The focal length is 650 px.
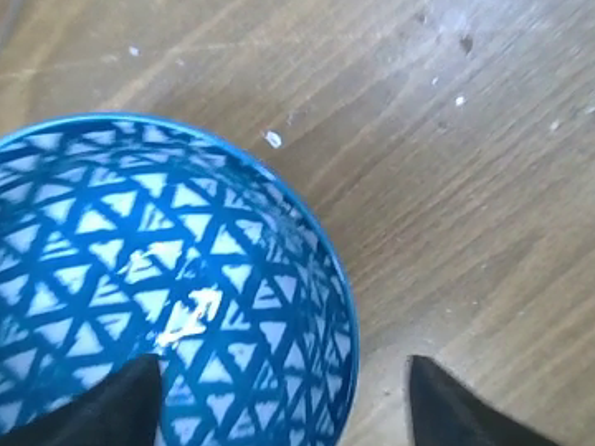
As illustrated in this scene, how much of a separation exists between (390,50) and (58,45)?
115 millimetres

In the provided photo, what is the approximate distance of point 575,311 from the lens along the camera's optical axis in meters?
0.23

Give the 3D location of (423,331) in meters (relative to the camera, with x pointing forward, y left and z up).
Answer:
(0.236, -0.047, -0.040)

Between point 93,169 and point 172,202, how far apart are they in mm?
25

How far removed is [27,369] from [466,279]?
0.493 ft

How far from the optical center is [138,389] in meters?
0.12

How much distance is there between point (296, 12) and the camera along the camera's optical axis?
224 mm

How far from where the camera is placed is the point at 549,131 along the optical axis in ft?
0.73

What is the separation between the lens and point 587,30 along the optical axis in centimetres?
21.6

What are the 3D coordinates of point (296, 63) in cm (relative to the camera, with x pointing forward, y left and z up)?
(22.7, 0.0, 5.4)

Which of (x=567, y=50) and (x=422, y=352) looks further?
(x=422, y=352)

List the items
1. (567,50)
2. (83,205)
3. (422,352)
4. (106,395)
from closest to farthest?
(106,395) < (83,205) < (567,50) < (422,352)

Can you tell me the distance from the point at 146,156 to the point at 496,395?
154mm

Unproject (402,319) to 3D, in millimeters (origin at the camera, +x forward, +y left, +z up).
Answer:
(236, -39, -36)

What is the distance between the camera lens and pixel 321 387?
0.584 feet

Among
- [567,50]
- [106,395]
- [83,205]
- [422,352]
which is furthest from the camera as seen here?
[422,352]

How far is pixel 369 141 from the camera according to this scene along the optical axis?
22.8cm

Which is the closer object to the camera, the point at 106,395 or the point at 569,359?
the point at 106,395

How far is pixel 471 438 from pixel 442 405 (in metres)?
0.01

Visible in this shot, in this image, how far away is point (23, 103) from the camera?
23.9 centimetres

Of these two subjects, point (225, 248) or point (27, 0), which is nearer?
point (225, 248)

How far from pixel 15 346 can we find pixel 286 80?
0.404 feet

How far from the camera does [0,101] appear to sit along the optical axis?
0.785 ft
